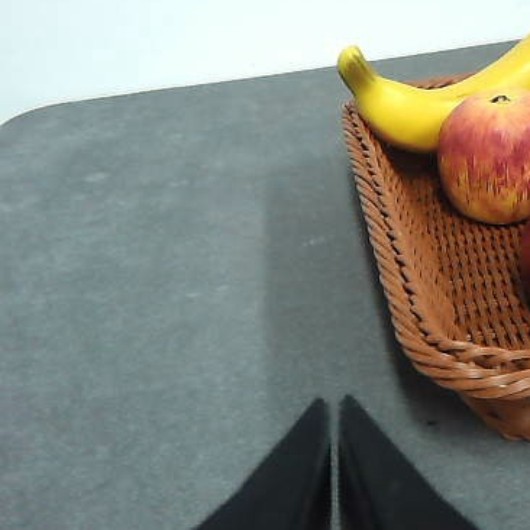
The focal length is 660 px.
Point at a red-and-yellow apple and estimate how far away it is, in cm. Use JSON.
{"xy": [500, 149], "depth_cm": 34.1}
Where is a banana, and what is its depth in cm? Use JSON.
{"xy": [406, 113], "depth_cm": 38.9}
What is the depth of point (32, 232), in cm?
45.2
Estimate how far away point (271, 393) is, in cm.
29.7
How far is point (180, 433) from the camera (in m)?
0.28
